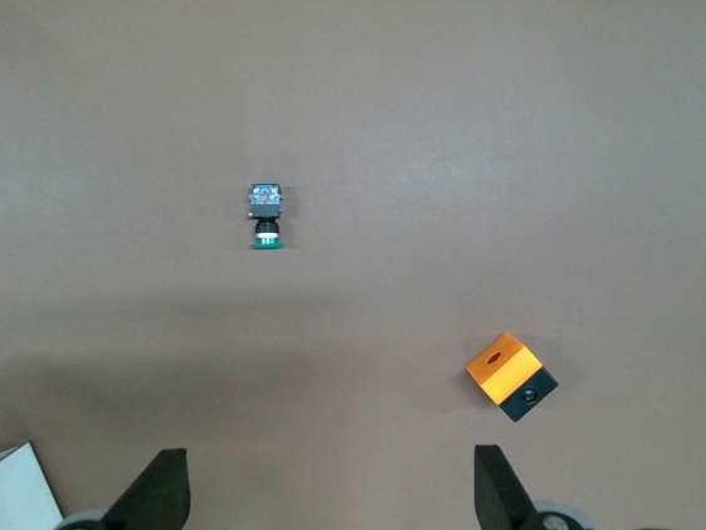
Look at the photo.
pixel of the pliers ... Not in frame.
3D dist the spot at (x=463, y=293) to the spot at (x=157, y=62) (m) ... 0.480
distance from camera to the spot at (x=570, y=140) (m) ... 0.616
